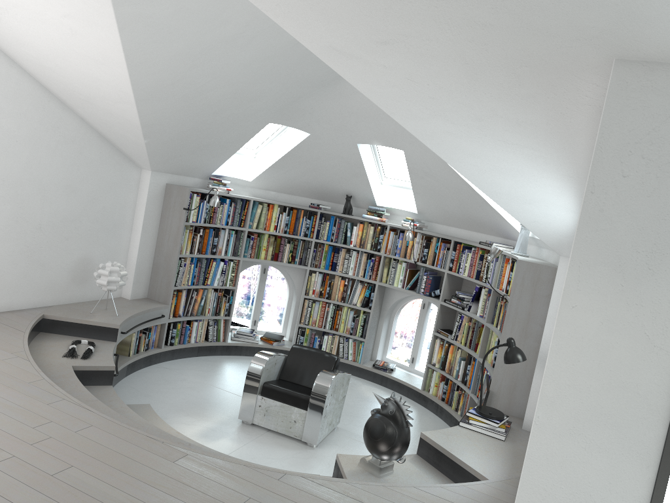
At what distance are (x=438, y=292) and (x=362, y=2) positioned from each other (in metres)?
4.76

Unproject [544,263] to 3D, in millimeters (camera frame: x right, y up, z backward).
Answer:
(1896, -267, -5243)

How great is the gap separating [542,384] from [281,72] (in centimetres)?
362

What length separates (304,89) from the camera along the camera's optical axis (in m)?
5.72

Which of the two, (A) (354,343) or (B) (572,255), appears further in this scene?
(A) (354,343)

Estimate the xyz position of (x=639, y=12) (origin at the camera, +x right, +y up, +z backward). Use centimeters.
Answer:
(120, 87, -228)

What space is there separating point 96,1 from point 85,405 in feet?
8.34

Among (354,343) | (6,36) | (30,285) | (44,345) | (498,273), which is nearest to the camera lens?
(6,36)

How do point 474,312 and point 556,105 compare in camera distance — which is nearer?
point 556,105

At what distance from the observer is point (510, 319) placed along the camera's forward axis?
5133 millimetres

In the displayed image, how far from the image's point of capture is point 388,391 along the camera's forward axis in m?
7.25

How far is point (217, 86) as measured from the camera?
5.05 m

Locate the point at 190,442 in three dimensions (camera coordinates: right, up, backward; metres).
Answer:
(-1.15, -1.65, -4.60)

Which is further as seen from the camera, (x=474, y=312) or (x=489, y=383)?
(x=474, y=312)

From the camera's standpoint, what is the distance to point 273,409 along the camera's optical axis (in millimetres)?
5425

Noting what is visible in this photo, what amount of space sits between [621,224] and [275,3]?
199 centimetres

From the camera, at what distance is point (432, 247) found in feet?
23.3

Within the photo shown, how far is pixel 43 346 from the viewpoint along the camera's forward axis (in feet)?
16.7

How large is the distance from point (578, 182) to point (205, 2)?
2.67 m

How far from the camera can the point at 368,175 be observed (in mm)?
7236

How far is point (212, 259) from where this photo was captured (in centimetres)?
709

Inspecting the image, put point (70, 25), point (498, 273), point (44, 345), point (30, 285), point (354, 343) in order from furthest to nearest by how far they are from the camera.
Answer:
point (354, 343) → point (498, 273) → point (30, 285) → point (44, 345) → point (70, 25)

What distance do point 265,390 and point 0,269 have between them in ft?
8.59
